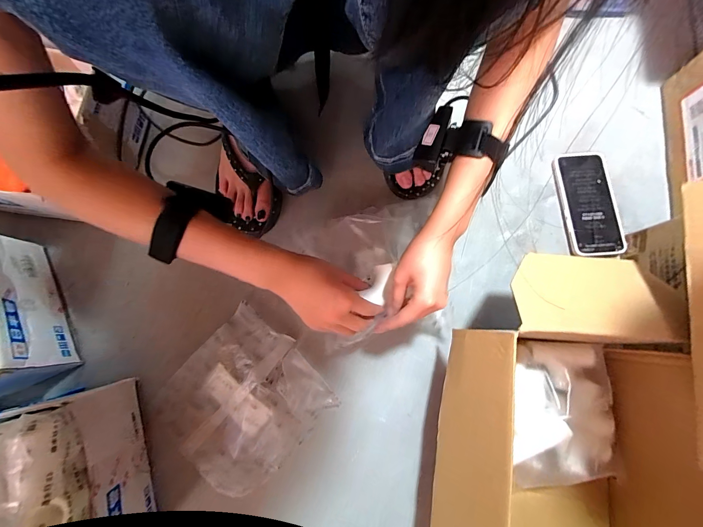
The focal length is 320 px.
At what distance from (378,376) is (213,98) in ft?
1.276

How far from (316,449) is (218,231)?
0.317 m

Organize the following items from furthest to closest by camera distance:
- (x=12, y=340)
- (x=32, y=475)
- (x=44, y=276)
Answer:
(x=44, y=276)
(x=12, y=340)
(x=32, y=475)

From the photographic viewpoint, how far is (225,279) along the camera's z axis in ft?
1.622

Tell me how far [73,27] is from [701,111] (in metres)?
0.704

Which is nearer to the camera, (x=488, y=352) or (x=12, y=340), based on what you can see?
(x=488, y=352)

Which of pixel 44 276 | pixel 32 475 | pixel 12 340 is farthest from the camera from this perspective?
pixel 44 276

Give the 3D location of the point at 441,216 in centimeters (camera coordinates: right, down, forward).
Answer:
(9.8, -5.1, 34.5)

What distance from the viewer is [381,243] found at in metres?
0.431

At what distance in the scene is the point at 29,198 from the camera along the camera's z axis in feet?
1.405

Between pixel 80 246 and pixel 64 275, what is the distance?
2.12 inches

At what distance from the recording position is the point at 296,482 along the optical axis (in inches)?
16.69

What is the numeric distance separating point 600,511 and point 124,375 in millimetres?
669

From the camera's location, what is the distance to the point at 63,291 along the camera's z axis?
1.567 ft

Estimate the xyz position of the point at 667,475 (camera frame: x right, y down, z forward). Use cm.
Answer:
(35.3, 23.8, 35.4)

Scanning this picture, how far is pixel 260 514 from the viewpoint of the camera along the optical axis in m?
0.427

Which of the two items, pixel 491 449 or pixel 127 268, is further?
pixel 127 268

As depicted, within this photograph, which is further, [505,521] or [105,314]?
[105,314]

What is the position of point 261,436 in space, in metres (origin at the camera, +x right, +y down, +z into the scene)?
(-0.121, 0.233, 0.427)

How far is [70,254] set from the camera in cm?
49.9

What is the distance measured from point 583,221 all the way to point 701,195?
179mm

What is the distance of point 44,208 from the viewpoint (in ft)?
1.513

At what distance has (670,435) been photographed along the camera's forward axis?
0.360 meters
